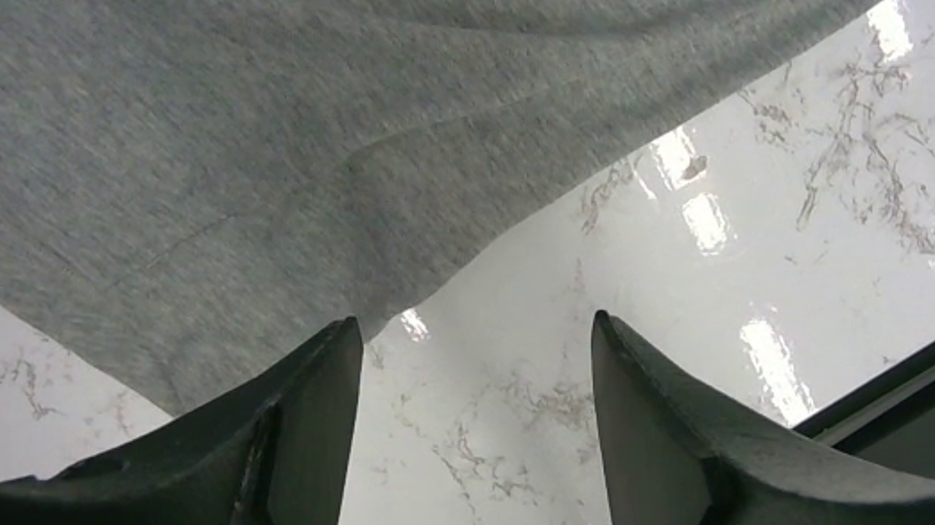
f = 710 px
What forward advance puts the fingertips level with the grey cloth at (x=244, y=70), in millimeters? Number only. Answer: 116
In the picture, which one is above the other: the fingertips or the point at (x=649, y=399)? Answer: The fingertips.
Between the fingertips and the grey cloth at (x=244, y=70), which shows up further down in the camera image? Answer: The fingertips.
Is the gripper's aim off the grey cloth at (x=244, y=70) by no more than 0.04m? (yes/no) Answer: No.
